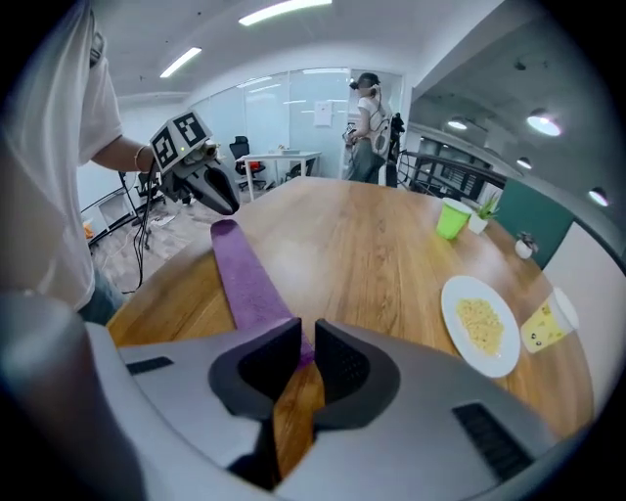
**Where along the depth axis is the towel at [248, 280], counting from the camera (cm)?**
approximately 16.4 cm

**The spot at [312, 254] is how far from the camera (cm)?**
approximately 22.8 cm

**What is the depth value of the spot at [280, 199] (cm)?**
approximately 42.4 cm

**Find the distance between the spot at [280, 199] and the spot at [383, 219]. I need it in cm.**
approximately 29.3 cm

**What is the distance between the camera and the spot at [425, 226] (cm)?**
approximately 30.8 cm

